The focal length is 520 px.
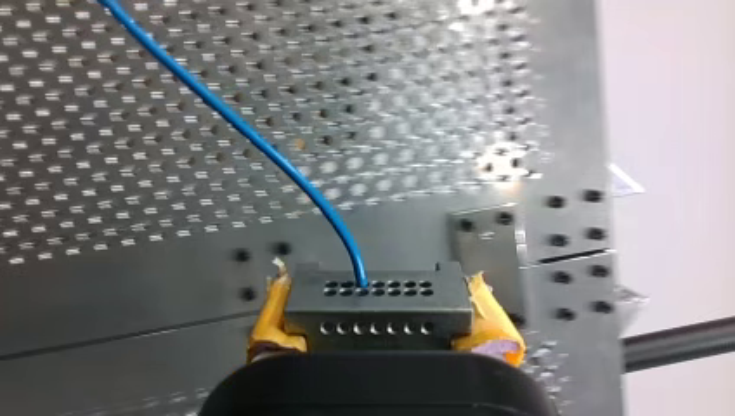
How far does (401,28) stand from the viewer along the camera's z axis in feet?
1.23

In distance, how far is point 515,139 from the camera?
1.291ft

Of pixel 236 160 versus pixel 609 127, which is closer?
pixel 236 160

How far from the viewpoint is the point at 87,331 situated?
389mm

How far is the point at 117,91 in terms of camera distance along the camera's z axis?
1.207 feet

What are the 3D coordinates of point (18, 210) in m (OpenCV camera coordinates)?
(-0.251, -0.009, 0.373)

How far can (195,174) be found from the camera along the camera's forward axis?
0.38 meters

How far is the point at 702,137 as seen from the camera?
1.396ft

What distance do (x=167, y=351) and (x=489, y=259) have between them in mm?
254

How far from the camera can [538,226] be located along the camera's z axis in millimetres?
404

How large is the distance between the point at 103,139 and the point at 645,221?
1.388 feet

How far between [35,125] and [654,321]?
1.696ft

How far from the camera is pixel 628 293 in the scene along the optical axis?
44.3 cm

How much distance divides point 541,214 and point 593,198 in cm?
4.2

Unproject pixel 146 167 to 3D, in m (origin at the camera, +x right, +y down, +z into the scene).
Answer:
(-0.160, -0.040, 0.376)

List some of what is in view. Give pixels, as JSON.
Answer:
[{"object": "blue cable", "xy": [260, 144]}, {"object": "grey block-shaped connector", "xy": [347, 311]}]

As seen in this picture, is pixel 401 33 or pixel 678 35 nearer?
pixel 401 33
